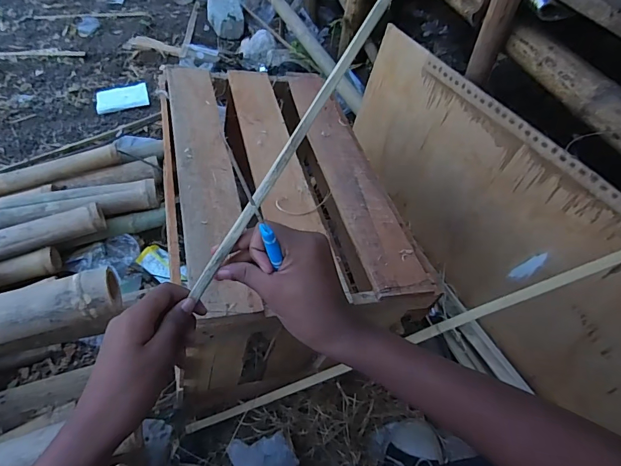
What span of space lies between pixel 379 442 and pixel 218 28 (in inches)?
62.15

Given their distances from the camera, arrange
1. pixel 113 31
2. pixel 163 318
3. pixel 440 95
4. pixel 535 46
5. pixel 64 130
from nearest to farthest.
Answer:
pixel 163 318, pixel 535 46, pixel 440 95, pixel 64 130, pixel 113 31

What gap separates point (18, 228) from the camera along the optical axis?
0.833 metres

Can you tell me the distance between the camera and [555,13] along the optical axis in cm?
69.2

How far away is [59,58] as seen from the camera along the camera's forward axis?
4.848 ft

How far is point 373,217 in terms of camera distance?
63.3 centimetres

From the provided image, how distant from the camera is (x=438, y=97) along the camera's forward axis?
0.860m

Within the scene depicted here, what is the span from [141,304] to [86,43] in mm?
1676

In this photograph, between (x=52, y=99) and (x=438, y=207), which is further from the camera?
(x=52, y=99)

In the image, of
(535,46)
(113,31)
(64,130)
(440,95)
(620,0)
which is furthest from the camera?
(113,31)

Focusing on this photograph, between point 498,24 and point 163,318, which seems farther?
point 498,24

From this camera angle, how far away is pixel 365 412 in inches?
29.62

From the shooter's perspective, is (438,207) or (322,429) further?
(438,207)

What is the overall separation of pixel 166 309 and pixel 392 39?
34.16 inches

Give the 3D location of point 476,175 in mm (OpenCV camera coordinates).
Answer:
(319, -110, 798)

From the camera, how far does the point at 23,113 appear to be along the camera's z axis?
1.292m

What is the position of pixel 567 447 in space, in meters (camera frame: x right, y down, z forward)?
(0.174, 0.146, 0.287)

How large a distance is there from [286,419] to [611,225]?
0.600 m

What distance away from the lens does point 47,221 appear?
2.790 ft

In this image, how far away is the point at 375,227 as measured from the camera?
619mm

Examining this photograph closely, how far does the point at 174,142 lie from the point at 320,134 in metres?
0.265

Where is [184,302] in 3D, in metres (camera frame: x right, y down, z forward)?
(-0.112, 0.061, 0.343)

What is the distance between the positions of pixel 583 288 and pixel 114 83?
4.958 ft
